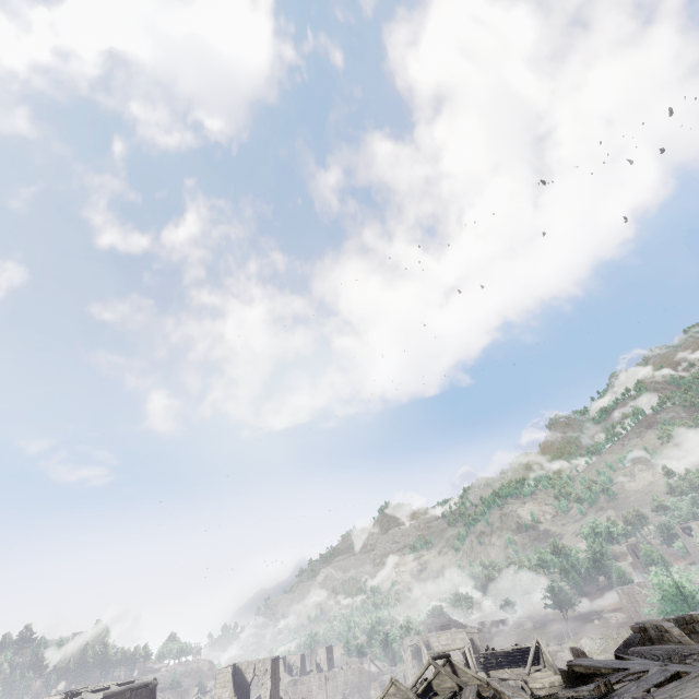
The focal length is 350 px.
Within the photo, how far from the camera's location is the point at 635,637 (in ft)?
79.0

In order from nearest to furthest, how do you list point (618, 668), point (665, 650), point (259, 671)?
point (618, 668), point (665, 650), point (259, 671)

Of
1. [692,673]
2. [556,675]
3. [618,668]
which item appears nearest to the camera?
[692,673]

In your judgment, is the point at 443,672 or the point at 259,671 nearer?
the point at 443,672

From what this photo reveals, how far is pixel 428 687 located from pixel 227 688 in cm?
2240

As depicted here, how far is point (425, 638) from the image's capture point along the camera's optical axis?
5675cm

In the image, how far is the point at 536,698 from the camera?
6902 mm

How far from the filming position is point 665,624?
23.1 m

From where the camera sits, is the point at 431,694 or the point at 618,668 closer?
the point at 618,668

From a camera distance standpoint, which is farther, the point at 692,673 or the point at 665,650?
the point at 665,650

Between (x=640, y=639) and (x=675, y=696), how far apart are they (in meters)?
28.8

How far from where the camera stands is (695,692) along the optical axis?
450 centimetres

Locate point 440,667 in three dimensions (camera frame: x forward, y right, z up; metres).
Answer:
(33.81, 8.82, -30.80)

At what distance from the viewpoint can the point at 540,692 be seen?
39.1 metres

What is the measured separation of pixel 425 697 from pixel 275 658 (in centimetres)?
1946

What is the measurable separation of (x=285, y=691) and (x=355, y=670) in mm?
15433

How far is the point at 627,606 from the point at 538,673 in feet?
141

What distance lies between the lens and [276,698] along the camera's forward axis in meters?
41.9

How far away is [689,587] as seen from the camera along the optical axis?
49125 mm

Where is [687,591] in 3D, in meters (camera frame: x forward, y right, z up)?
(49.12, 47.51, -34.00)

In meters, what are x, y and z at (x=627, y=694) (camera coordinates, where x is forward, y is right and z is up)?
(4.93, 3.92, -4.86)

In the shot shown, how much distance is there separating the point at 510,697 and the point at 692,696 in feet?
12.5

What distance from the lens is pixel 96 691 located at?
29672 mm
